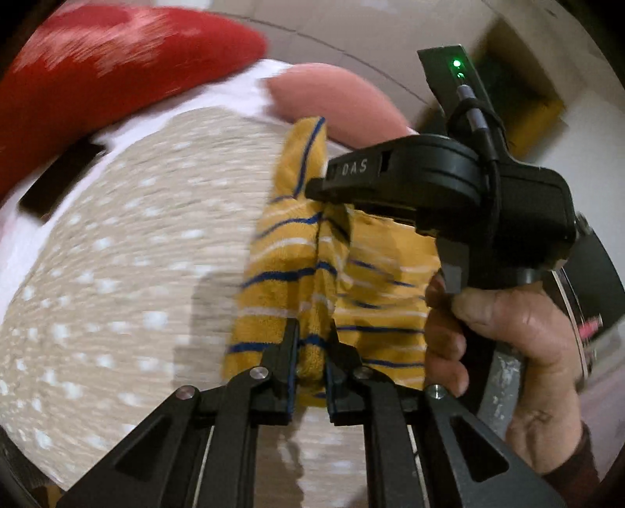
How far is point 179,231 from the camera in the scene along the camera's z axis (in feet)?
0.701

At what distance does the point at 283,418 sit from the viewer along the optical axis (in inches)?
2.52

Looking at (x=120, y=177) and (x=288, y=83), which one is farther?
(x=288, y=83)

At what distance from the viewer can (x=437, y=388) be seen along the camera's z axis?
0.063 metres

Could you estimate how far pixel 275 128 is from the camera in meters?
0.433

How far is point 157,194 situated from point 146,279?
0.110 meters

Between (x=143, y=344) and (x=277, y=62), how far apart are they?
54.97 inches

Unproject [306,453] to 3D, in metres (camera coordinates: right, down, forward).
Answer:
(-0.003, 0.153, 0.147)

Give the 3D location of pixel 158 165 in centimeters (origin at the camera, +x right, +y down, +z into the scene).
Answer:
(-19.5, -12.5, 24.5)

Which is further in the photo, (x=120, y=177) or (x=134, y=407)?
(x=120, y=177)

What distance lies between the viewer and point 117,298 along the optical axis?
0.149 meters

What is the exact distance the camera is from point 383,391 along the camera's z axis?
0.064 m

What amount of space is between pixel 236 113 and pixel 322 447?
0.538m

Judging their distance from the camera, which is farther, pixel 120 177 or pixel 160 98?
pixel 160 98

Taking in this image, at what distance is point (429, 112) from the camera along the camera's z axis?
1867mm

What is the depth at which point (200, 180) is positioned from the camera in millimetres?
264

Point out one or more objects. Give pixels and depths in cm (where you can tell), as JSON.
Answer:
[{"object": "beige white-dotted cloth", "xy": [117, 274], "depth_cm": 15.9}, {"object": "pink pillow", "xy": [332, 102], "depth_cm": 42.0}, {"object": "white sheet", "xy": [234, 90], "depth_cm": 49.0}, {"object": "red pillow", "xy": [98, 67]}]

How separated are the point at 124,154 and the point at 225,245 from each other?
21.1 centimetres
